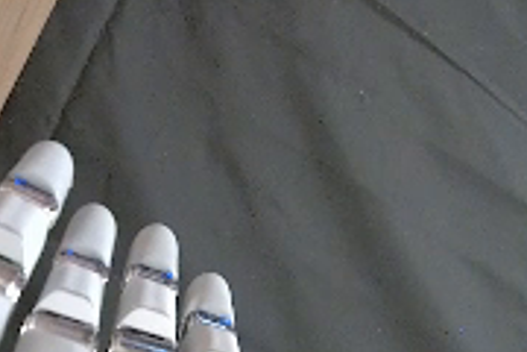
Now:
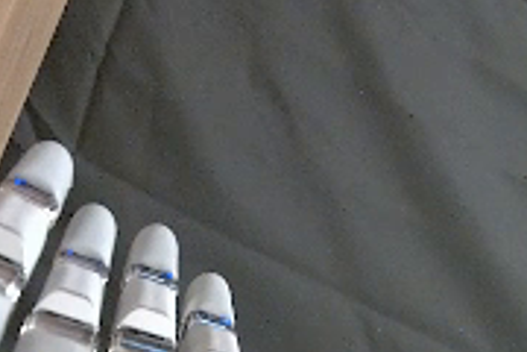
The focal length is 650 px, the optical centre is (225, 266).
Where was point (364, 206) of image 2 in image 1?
[320, 283]
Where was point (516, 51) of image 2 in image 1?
[473, 136]
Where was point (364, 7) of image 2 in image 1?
[324, 86]
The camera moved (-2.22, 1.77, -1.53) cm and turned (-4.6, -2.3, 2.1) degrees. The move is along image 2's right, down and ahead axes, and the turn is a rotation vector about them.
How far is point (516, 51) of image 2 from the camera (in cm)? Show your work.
Match in image 1: (473, 136)
Lens distortion: small, but non-square pixels can throw off triangulation
Depth ≈ 77.3 cm
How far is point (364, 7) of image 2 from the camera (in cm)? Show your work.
Match in image 1: (324, 86)
Lens distortion: small, but non-square pixels can throw off triangulation
Depth ≈ 72.8 cm
